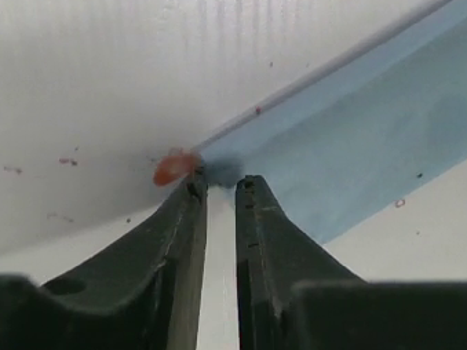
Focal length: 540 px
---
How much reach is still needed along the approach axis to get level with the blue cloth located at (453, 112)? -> 3.2 centimetres.
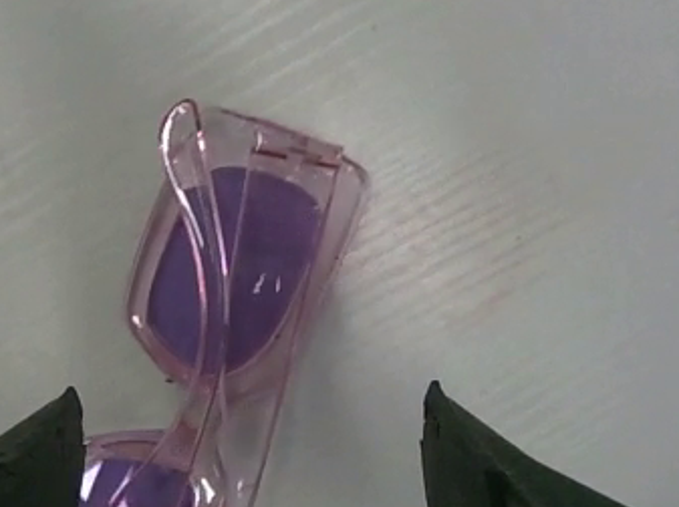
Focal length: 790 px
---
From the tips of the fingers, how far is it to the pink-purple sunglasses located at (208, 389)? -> 4.7 centimetres.
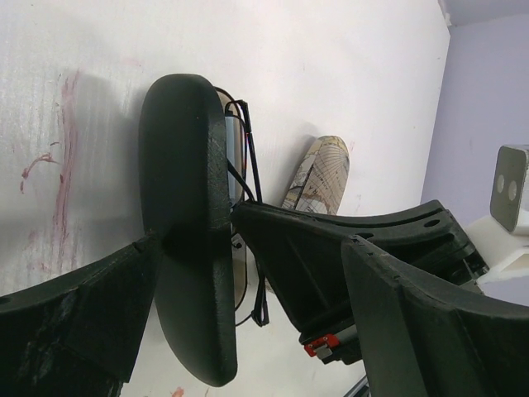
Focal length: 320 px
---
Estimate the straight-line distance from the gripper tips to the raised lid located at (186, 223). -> 3.1 centimetres.
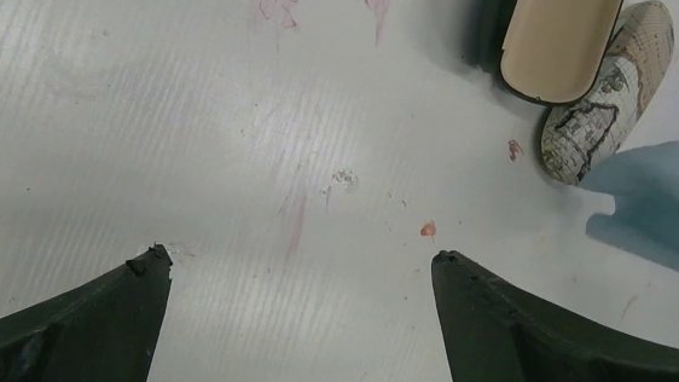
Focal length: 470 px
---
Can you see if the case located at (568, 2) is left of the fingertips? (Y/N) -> N.
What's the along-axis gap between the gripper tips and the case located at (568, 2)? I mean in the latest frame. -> 21.7 centimetres.
